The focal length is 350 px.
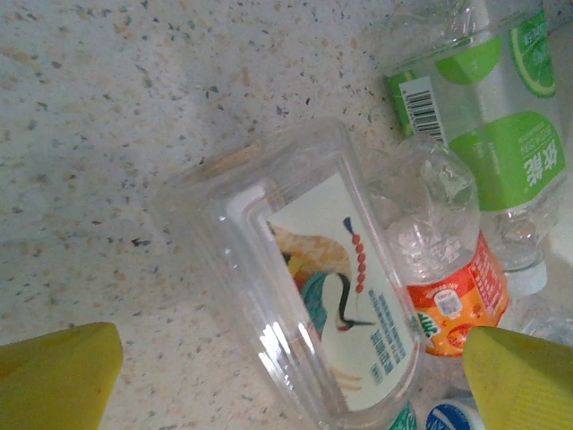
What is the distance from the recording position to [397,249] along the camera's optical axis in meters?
0.139

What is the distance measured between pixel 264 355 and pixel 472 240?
0.091 m

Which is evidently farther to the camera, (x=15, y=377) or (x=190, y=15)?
(x=190, y=15)

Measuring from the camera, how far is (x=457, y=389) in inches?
8.20

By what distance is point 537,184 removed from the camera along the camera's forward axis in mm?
154

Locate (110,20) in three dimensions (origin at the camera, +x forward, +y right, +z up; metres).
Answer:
(0.118, -0.060, 0.066)

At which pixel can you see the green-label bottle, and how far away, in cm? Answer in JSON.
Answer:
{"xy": [488, 116], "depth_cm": 14.2}

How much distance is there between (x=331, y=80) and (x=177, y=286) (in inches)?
4.49

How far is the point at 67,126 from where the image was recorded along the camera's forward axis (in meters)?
0.115

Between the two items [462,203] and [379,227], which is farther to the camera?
[462,203]

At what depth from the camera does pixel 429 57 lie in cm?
14.6

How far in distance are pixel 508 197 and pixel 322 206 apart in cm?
10.7

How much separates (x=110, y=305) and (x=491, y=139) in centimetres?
16.5

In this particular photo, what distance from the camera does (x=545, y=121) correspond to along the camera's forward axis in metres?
0.149

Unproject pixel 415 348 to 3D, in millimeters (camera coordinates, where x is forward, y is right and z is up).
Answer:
(123, 46, -47)

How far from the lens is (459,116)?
0.483ft

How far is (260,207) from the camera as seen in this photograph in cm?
8.8

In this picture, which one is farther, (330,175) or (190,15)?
(190,15)
